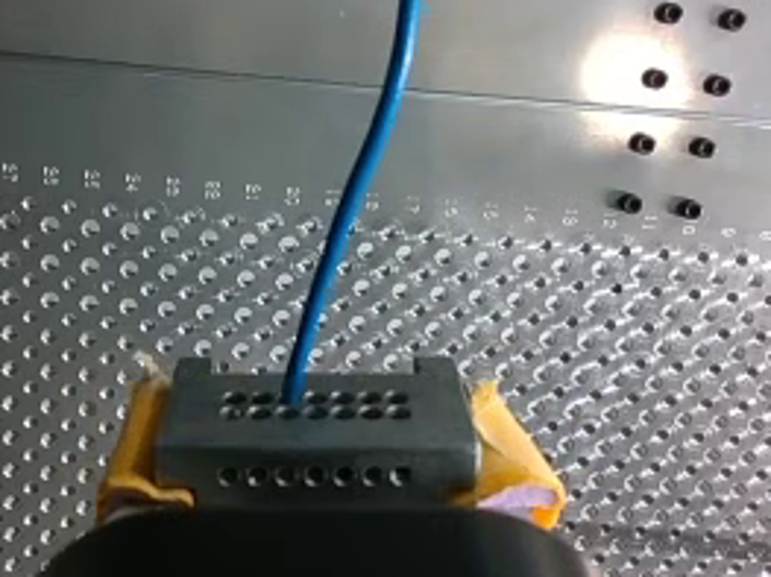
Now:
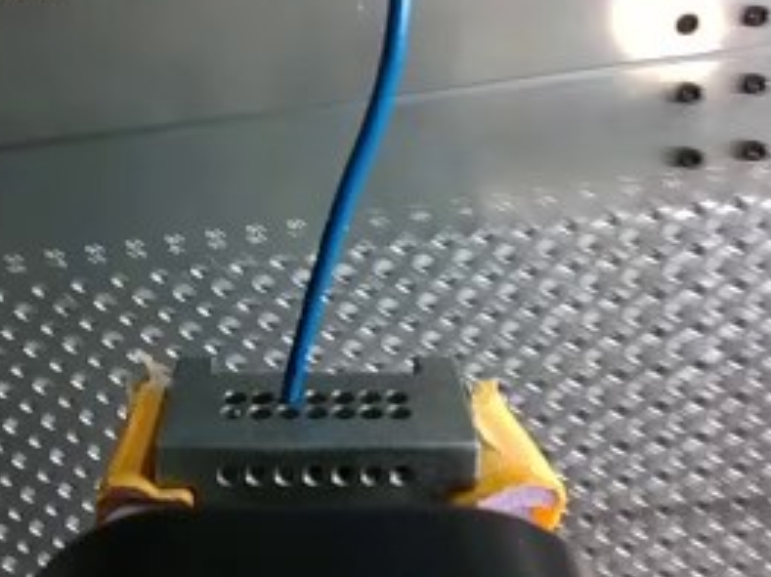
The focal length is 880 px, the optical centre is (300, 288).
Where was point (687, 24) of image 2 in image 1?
[654, 79]
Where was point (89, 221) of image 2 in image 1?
[52, 145]
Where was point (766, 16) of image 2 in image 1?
[726, 87]
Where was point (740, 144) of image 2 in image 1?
[677, 200]
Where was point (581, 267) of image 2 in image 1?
[508, 284]
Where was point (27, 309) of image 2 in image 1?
out of view
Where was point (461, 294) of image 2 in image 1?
[394, 286]
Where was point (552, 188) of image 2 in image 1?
[499, 205]
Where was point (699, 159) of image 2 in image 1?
[638, 206]
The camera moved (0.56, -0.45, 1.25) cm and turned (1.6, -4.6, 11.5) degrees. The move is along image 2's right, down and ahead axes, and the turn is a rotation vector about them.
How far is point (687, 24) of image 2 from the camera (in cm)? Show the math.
Same point in image 1: (654, 79)
Lens distortion: small
With the camera's turn undone = (654, 79) rotated by (-1.6, 4.6, -11.5) degrees = (687, 23)
Disparity in y = 23 - 24 = -1 px, too small to triangulate
Estimated depth ≈ 39.6 cm
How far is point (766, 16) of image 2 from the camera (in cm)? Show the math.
Same point in image 1: (726, 87)
Lens distortion: small
With the camera's turn undone = (726, 87) rotated by (-1.6, 4.6, -11.5) degrees = (764, 14)
Disparity in x = 764 - 766 = -2 px, too small to triangulate
Estimated depth ≈ 39.4 cm
